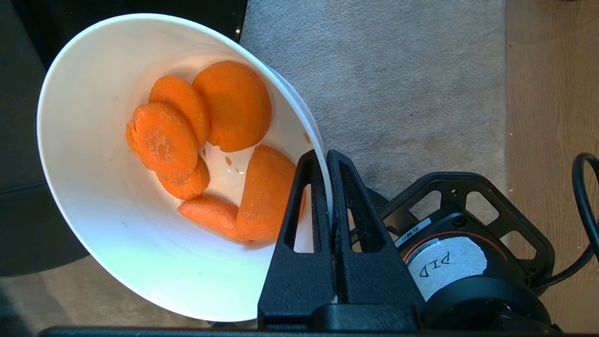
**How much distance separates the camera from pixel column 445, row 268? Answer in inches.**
8.6 in

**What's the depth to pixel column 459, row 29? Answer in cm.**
65.5 cm

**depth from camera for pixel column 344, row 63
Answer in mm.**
710 mm

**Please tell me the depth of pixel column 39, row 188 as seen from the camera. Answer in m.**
0.376 m

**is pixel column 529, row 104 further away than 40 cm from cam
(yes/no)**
yes

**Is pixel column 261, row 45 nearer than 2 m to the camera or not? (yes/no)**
yes

